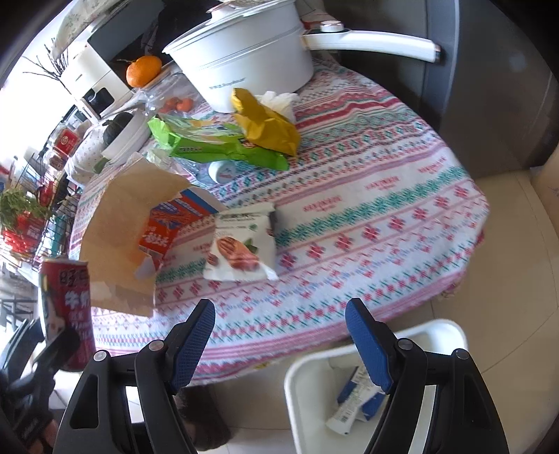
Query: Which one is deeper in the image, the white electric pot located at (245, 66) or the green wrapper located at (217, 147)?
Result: the white electric pot
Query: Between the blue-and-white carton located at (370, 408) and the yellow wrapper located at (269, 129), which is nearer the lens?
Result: the yellow wrapper
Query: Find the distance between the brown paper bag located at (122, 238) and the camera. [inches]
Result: about 7.7 inches
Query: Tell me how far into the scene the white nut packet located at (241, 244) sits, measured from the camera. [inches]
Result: about 7.1 inches
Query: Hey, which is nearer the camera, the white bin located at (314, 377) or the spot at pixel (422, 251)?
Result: the spot at pixel (422, 251)
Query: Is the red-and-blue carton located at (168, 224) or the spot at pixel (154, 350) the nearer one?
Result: the spot at pixel (154, 350)
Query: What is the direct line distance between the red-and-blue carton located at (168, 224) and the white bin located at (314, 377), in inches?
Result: about 11.5 inches
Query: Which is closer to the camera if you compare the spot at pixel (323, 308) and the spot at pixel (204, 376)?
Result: the spot at pixel (323, 308)
